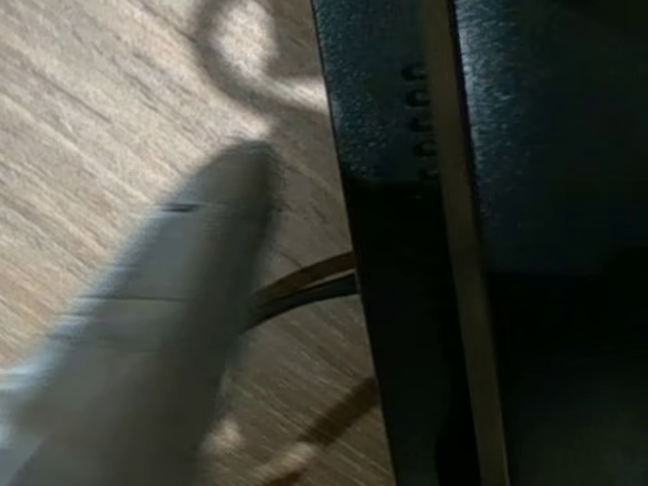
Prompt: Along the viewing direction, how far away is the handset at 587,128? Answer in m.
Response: 0.111 meters

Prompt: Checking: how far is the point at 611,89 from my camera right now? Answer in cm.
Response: 10.9 centimeters

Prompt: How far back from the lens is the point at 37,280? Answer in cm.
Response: 21.3 centimeters

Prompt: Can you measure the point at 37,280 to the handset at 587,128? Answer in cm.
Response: 14.4 centimeters

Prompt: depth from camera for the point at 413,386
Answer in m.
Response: 0.148 meters

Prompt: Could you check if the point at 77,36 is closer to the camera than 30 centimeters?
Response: Yes

